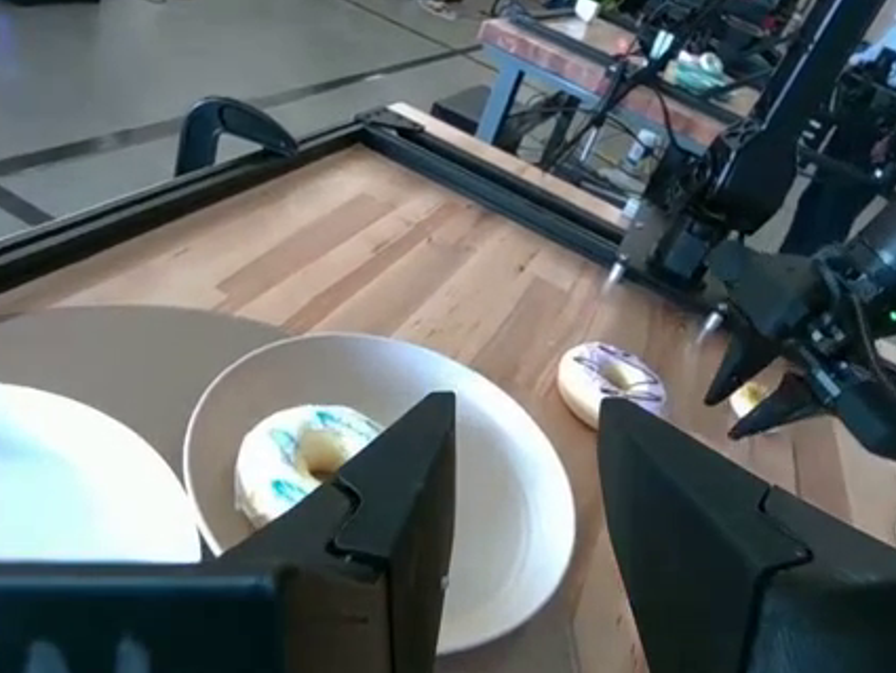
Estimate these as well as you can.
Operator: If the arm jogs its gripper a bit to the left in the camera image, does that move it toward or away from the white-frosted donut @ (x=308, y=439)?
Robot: toward
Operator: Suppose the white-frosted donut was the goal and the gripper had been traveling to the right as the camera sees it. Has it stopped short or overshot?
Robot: overshot
